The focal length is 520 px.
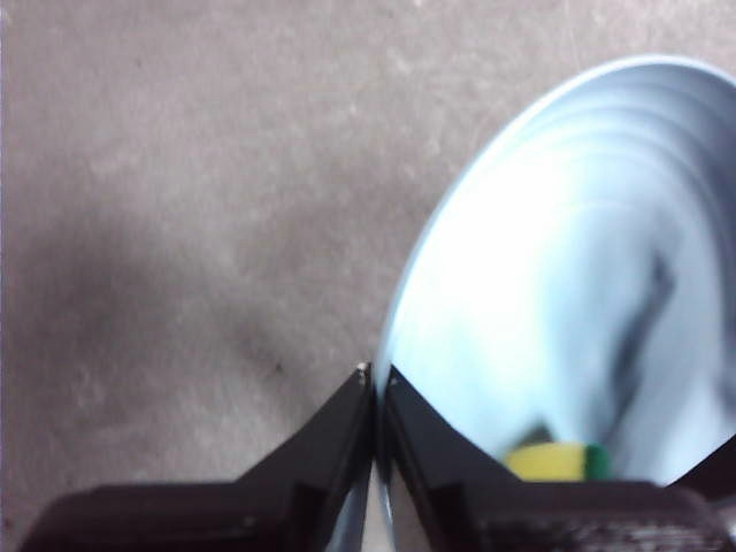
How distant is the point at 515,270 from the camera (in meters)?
0.169

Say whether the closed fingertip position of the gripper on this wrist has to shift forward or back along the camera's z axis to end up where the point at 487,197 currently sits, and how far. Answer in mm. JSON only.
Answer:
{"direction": "forward", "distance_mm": 22}

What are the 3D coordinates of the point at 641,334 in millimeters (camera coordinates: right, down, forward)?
(98, 21, 195)

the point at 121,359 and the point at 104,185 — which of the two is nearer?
the point at 121,359

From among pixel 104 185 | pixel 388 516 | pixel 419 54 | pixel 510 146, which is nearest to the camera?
pixel 388 516

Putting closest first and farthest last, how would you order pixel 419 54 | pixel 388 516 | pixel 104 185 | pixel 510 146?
pixel 388 516, pixel 510 146, pixel 104 185, pixel 419 54

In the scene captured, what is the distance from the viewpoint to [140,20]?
39.0 centimetres

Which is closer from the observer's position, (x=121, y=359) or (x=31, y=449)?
(x=31, y=449)

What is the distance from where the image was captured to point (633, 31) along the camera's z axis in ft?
1.980

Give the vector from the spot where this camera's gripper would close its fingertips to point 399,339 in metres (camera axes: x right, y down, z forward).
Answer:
(0.006, -0.009, 0.012)

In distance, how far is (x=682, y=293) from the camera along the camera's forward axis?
199 mm

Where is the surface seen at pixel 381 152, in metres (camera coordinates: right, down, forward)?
(0.004, -0.098, 0.411)

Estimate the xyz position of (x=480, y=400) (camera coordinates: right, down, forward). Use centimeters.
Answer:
(3.3, 3.9, 16.6)

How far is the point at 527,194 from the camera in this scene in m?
0.164

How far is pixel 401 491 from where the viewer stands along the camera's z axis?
0.312 ft

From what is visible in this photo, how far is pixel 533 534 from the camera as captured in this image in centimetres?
5.2

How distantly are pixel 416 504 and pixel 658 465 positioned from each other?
14.9 cm

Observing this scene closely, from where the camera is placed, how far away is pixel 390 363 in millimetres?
127

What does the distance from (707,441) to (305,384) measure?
0.661 ft

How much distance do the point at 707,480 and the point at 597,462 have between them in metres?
0.050

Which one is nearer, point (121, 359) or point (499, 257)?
point (499, 257)

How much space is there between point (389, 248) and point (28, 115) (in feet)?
0.812

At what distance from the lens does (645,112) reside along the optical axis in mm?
174

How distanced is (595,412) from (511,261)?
0.220 ft

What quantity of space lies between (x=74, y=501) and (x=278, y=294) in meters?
0.275

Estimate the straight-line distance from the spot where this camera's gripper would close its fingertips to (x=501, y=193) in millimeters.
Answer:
69

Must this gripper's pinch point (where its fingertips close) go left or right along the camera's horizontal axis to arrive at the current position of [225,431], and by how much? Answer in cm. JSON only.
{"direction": "left", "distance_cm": 8.2}
